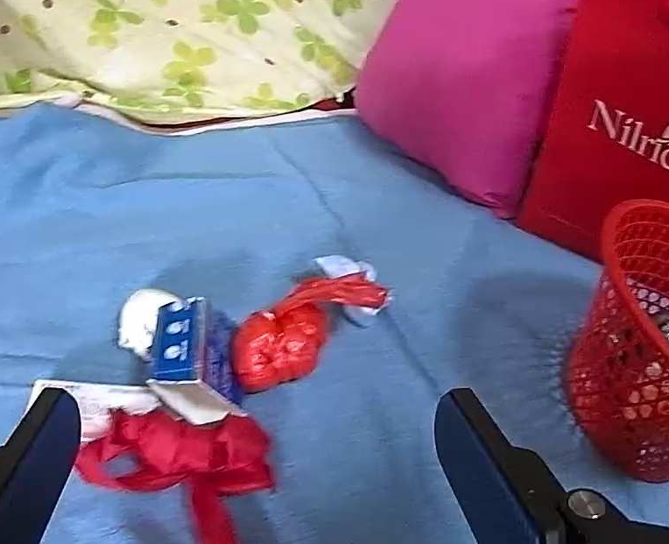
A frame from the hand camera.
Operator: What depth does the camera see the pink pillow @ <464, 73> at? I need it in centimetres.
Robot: 63.0 centimetres
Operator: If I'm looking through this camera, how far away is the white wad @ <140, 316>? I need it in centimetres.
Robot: 41.9 centimetres
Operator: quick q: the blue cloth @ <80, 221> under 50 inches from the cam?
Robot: Yep
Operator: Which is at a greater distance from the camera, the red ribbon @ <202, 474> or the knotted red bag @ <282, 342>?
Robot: The knotted red bag
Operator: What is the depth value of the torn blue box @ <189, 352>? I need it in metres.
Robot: 0.372 metres
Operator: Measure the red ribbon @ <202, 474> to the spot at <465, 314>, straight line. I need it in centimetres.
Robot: 28.4 centimetres
